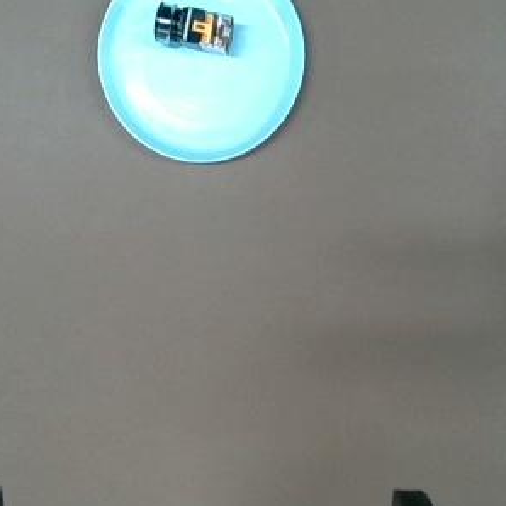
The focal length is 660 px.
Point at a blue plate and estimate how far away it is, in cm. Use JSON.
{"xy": [197, 107], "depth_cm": 60.5}
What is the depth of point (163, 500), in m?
0.681
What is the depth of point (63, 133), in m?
0.619
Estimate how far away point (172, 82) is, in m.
0.602
